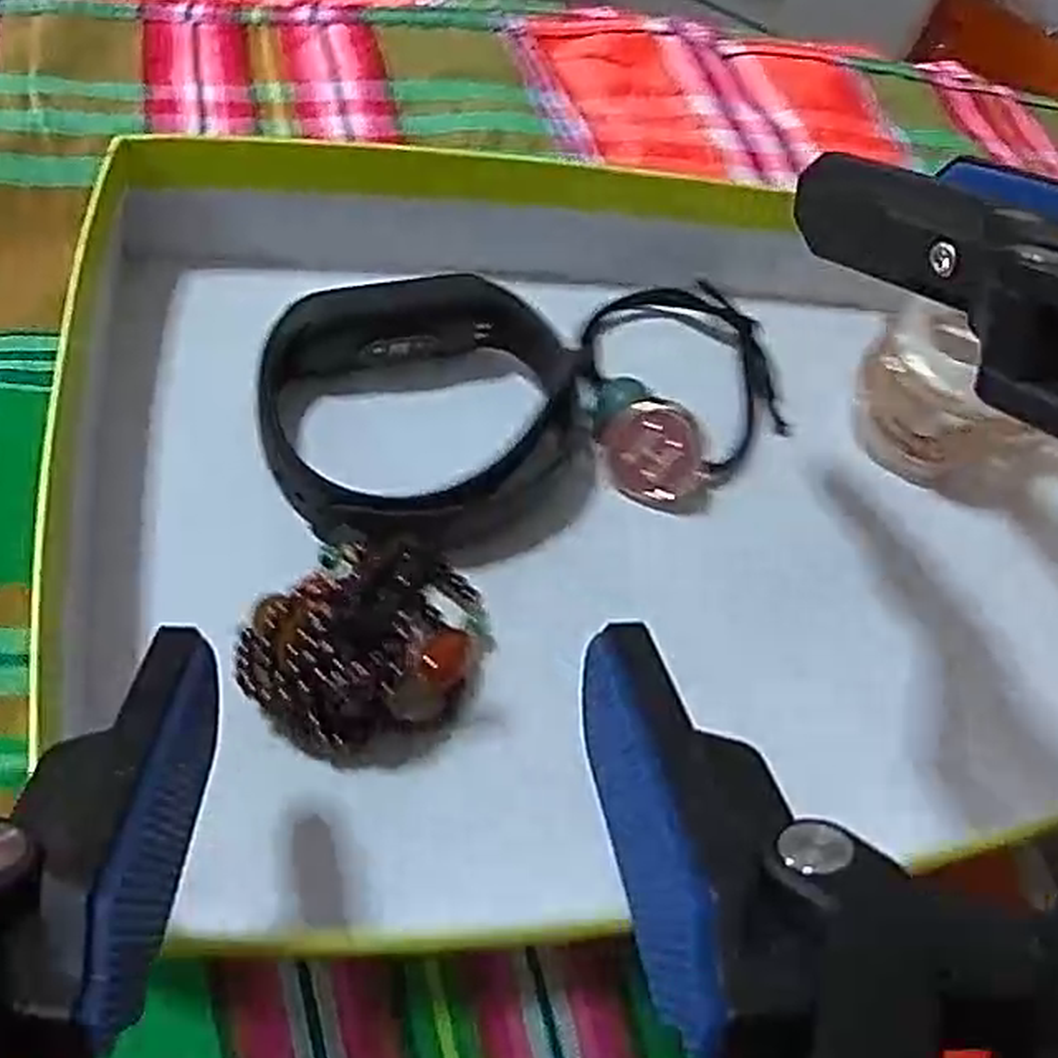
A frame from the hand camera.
* **the round pendant observed depth:** 7.8 in.
* **object width the round pendant:** 0.8 in.
